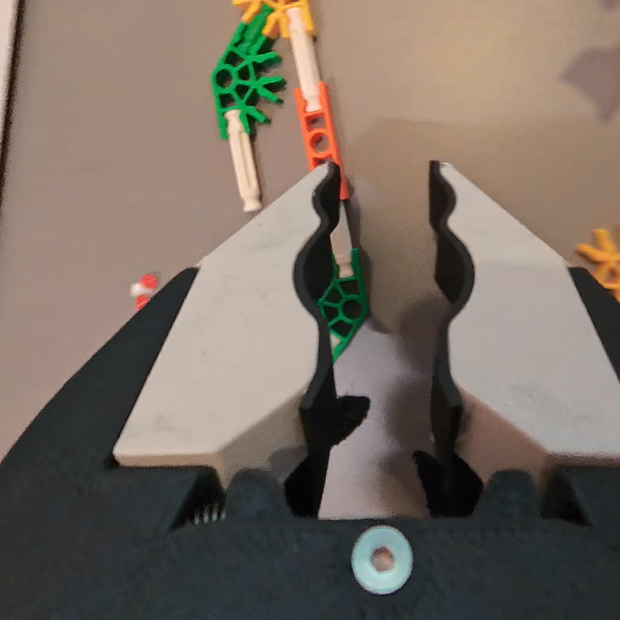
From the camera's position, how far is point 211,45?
158 millimetres

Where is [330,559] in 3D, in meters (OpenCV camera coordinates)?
(0.003, 0.024, 0.055)

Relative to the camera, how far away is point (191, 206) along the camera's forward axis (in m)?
0.174

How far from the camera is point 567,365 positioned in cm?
7.2

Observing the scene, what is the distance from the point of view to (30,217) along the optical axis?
19.6 centimetres

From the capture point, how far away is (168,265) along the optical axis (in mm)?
182

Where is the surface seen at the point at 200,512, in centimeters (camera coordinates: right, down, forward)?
(-1.2, 2.4, 7.0)

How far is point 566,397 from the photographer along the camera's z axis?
0.068 metres

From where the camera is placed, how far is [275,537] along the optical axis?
0.188 feet

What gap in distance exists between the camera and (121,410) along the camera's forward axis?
7.7 cm

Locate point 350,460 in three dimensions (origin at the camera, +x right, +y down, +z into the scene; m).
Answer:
(0.016, 0.048, 0.177)

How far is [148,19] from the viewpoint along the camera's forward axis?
0.536ft
